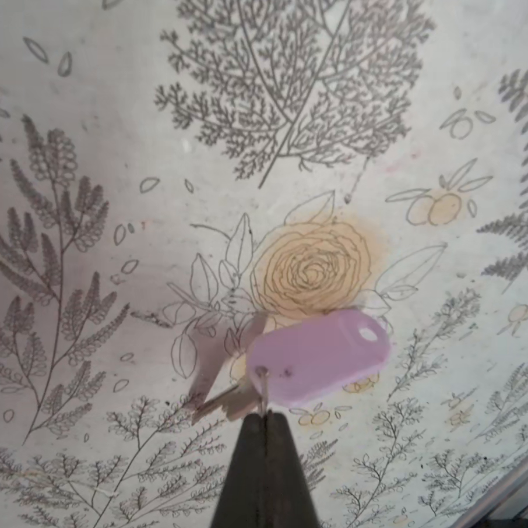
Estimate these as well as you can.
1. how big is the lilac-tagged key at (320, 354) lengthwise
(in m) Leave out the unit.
0.047
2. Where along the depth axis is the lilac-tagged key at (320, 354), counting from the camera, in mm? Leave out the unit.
122
